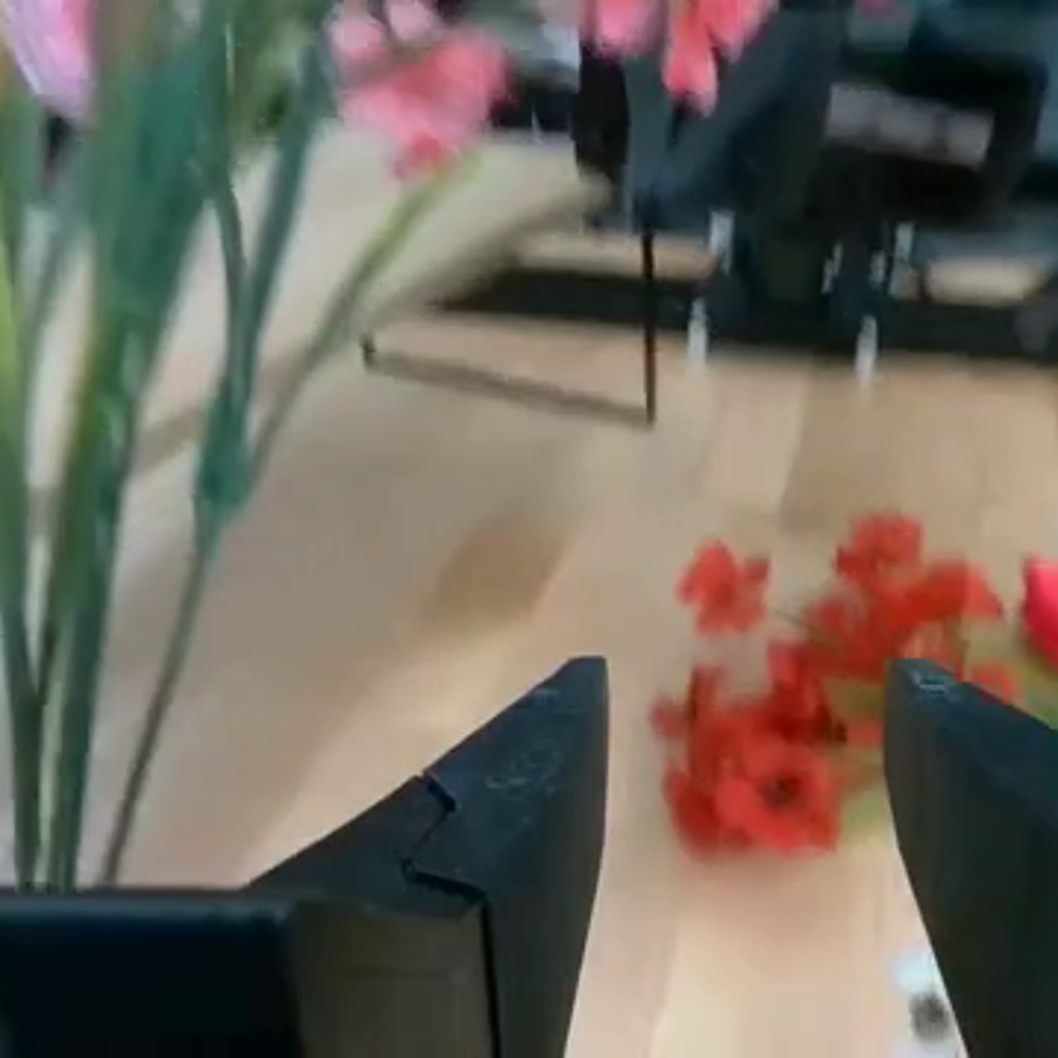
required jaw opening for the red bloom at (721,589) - 3 cm
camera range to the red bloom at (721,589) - 37 cm
